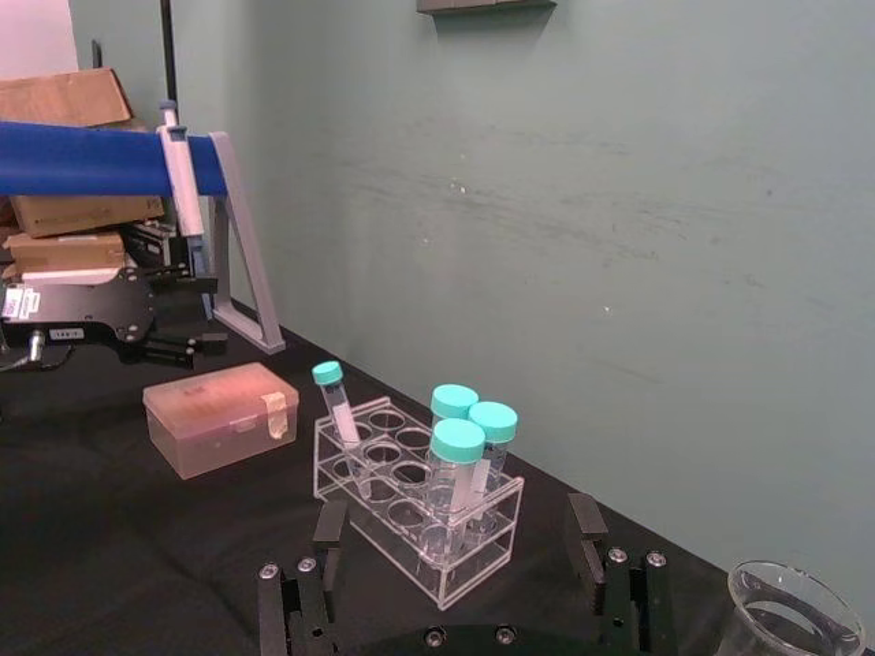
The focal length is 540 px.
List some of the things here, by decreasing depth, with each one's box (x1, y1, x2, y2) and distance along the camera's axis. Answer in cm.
brown cardboard box: [0, 68, 164, 236]; 165.8 cm
brown cardboard box: [4, 232, 124, 273]; 164.5 cm
clear plastic box: [144, 364, 299, 480]; 45.6 cm
clear plastic box: [313, 398, 524, 610]; 41.6 cm
tube with teal cap: [312, 361, 371, 499]; 40.9 cm
tube with teal cap: [431, 384, 480, 428]; 38.2 cm
tube with teal cap: [469, 402, 518, 533]; 36.1 cm
tube with teal cap: [422, 418, 485, 562]; 33.1 cm

